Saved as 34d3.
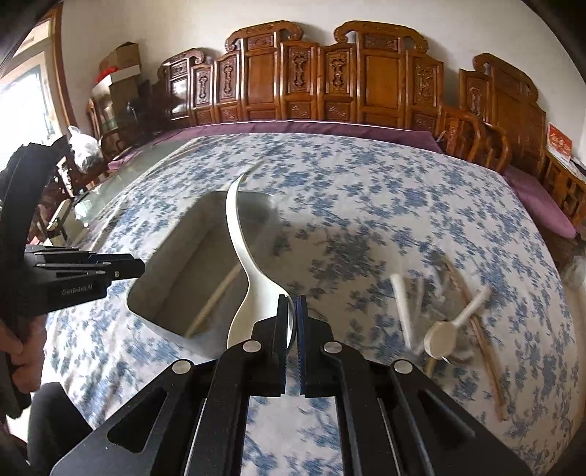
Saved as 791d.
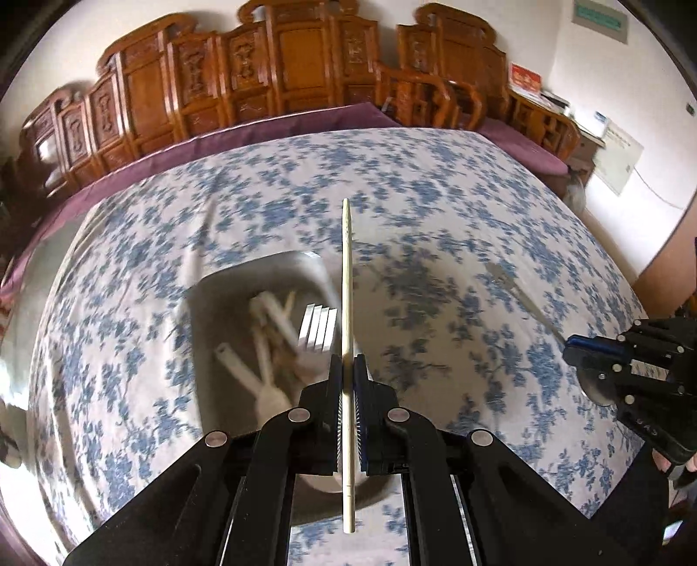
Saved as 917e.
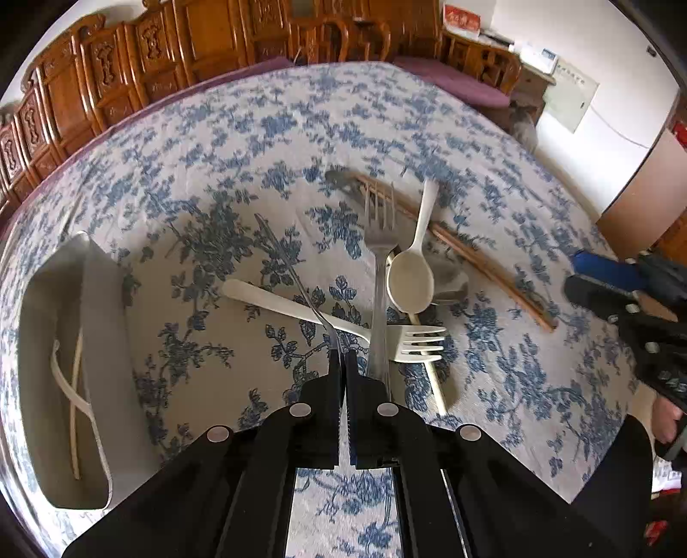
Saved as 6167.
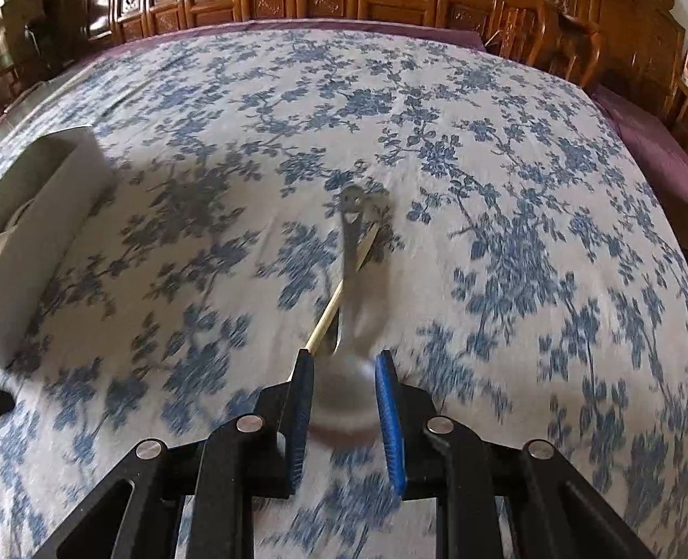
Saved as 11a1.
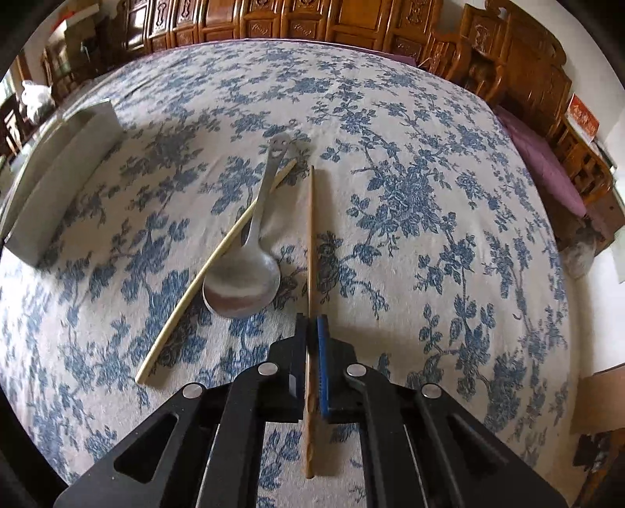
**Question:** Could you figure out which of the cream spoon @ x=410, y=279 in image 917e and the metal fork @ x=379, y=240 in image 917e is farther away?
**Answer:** the metal fork

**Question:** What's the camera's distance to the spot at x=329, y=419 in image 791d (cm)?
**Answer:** 7.8 cm

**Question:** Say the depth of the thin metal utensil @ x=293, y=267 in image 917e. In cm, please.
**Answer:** 18.4 cm

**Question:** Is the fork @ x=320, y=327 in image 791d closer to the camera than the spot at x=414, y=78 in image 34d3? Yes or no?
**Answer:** yes

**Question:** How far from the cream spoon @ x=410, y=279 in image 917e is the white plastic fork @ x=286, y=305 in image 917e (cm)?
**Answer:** 7.9 cm

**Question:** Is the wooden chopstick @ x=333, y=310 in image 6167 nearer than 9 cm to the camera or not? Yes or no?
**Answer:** no

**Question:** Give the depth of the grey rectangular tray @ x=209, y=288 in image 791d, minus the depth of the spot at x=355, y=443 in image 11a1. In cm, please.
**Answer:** 11.7 cm

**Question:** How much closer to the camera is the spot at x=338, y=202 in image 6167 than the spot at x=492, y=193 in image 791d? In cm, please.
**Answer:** 18.7 cm

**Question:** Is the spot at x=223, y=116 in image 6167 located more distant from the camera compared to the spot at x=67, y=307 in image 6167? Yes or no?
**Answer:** yes

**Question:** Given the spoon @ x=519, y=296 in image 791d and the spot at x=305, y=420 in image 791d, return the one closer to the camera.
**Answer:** the spot at x=305, y=420 in image 791d

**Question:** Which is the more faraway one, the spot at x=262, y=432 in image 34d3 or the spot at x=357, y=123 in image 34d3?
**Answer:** the spot at x=357, y=123 in image 34d3

